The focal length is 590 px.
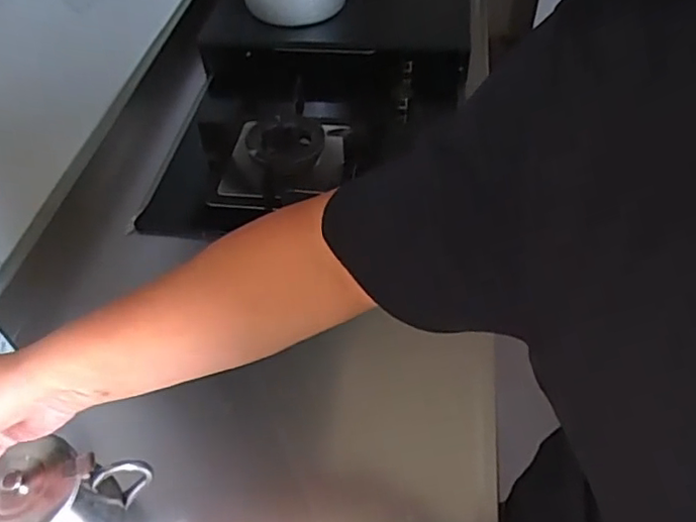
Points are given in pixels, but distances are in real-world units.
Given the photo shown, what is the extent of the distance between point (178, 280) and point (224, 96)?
0.769m

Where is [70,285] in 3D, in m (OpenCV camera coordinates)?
(-0.411, 0.036, 0.855)

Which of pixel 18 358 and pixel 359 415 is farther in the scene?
pixel 359 415

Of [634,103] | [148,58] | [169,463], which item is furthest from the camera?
[148,58]

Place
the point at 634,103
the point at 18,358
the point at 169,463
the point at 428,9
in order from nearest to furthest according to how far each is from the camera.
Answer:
the point at 634,103
the point at 18,358
the point at 169,463
the point at 428,9

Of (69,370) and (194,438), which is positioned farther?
(194,438)

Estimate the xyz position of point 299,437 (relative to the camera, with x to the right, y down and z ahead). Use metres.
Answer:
(-0.060, 0.213, 0.707)

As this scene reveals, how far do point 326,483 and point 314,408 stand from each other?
0.330 feet

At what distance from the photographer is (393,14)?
1144 mm

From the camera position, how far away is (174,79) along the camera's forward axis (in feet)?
3.394

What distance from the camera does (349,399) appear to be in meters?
0.707

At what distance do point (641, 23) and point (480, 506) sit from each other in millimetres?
577

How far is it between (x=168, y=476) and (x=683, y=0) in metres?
0.649

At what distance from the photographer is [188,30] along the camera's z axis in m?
1.065

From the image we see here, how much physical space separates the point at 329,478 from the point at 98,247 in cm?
44.8

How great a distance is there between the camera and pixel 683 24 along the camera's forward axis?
0.784ft

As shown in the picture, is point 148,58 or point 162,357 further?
point 148,58

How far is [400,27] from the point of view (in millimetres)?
1150

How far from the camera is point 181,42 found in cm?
104.4

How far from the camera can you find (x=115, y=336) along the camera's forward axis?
0.398 metres

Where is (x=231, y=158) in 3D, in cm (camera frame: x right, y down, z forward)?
(-18.2, -15.9, 90.9)

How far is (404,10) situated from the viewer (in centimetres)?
114.7

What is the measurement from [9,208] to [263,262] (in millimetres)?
507
